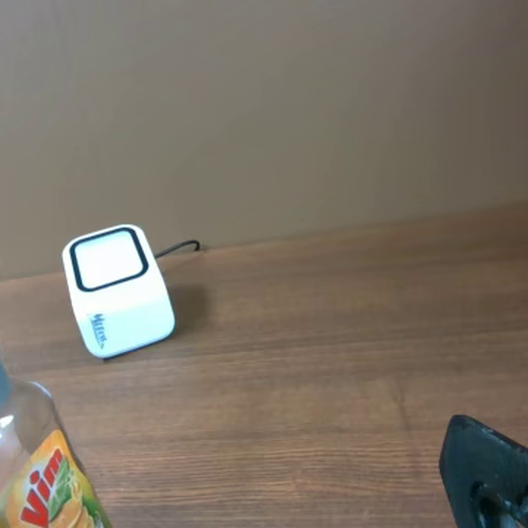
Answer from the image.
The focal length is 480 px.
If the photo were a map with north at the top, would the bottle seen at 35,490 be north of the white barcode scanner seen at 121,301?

no

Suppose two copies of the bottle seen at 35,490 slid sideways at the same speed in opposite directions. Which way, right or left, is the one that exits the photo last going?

right

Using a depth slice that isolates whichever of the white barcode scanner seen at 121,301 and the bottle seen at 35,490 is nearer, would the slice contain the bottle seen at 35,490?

yes

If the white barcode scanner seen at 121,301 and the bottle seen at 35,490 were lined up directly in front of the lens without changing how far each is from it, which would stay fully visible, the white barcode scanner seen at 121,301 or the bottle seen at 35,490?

the bottle

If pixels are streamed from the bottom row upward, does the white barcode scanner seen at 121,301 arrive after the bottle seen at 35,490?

yes

